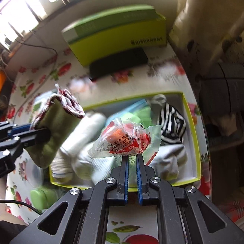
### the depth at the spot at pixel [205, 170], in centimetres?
14.8 cm

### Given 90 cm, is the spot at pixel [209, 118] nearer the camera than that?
yep

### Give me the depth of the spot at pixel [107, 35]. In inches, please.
9.4 in

